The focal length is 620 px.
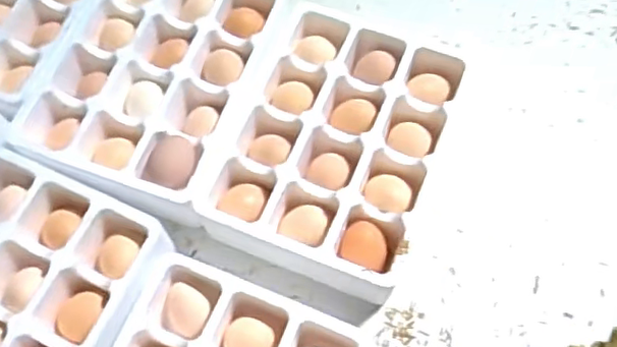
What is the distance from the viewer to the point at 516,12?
68.9cm

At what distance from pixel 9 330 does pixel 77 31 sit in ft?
0.933

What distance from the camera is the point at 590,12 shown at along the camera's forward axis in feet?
2.261

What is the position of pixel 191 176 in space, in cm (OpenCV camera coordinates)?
(-10.2, 0.3, 54.1)

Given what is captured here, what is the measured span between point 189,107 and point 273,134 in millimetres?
86

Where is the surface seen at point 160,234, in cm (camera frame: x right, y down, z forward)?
(-12.3, 5.1, 51.4)

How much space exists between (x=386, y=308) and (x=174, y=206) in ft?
0.688

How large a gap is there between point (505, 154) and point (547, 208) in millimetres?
67

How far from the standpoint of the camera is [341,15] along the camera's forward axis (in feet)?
1.994

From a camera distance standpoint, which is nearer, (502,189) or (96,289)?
(96,289)

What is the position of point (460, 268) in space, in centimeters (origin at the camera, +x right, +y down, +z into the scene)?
(14.1, 8.8, 57.7)

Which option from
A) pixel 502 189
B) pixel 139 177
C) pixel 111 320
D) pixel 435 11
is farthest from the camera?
pixel 435 11

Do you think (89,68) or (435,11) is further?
(435,11)

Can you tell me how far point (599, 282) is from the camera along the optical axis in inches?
22.45

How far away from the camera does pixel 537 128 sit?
63.7 cm

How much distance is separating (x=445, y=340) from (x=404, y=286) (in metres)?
0.058

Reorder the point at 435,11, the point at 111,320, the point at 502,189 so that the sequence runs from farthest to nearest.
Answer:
the point at 435,11
the point at 502,189
the point at 111,320

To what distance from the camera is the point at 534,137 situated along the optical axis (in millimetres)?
632

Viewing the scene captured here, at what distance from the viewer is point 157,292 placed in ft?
1.636

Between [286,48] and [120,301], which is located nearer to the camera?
[120,301]

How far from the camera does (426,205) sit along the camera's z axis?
0.602 metres

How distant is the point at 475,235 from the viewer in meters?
0.590

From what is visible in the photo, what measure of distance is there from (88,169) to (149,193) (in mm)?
58
